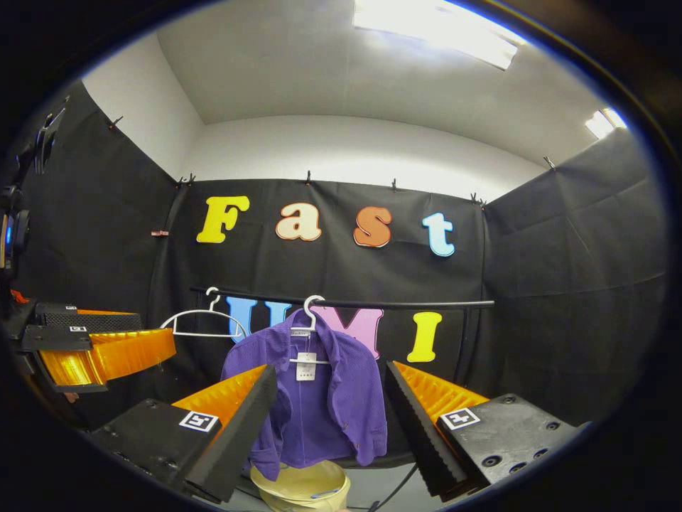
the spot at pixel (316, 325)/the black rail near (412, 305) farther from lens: the spot at pixel (316, 325)
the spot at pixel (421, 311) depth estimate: 103.2 centimeters
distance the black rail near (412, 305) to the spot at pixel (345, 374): 25.9 centimeters
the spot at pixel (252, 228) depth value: 107.4 centimeters
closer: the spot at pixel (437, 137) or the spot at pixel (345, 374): the spot at pixel (345, 374)
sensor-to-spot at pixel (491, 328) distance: 96.2 centimeters
